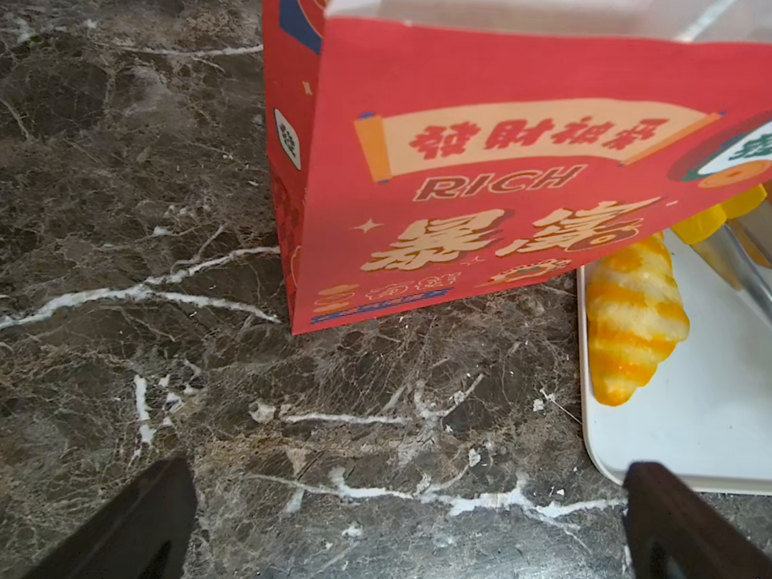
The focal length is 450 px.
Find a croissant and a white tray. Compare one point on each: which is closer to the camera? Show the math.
Croissant: at (639, 324), depth ≈ 33.0 cm
White tray: at (716, 420), depth ≈ 38.0 cm
Depths: 33.0 < 38.0
Closer: croissant
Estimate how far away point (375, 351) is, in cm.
32.6
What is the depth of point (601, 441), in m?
0.35
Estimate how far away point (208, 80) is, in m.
0.35
